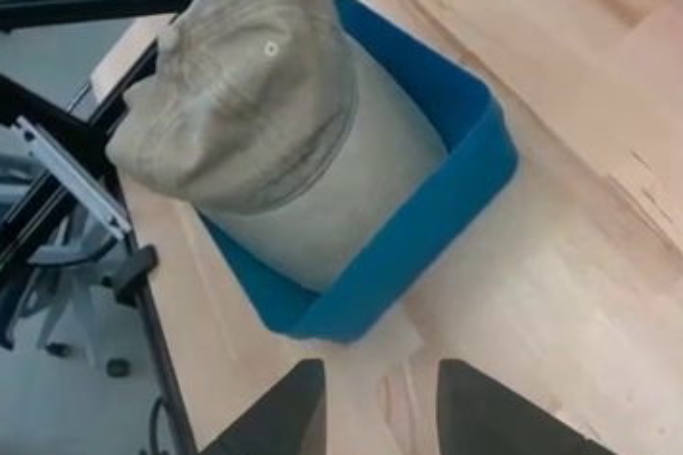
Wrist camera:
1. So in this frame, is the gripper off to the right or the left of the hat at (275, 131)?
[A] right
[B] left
[A] right
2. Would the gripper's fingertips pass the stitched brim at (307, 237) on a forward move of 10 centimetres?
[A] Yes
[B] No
[B] No
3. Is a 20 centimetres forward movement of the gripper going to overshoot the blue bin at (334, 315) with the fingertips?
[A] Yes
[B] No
[B] No
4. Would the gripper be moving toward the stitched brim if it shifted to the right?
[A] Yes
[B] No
[B] No
